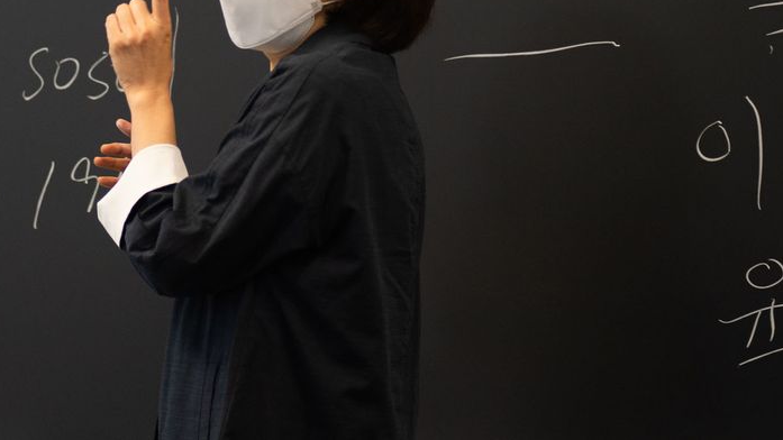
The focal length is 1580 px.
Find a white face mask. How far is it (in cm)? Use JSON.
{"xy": [267, 7], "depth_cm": 166.5}
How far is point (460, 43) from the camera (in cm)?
216.0
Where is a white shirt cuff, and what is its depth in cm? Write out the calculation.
Pixel: (139, 184)
Endpoints: (101, 225), (176, 146)
Apparent size = sqrt((176 - 101)^2 + (225 - 146)^2) = 109 px
Actual size ≈ 11.0 cm
Depth = focal length * actual size / apparent size = 1580 * 11.0 / 109 = 159.4 cm
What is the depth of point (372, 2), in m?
1.663
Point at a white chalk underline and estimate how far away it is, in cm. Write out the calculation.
Pixel: (534, 51)
Endpoints: (445, 60), (619, 44)
Apparent size = sqrt((619 - 445)^2 + (60 - 44)^2) = 175 px
Actual size ≈ 23.6 cm
Depth = focal length * actual size / apparent size = 1580 * 23.6 / 175 = 213.1 cm
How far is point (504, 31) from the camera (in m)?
2.147
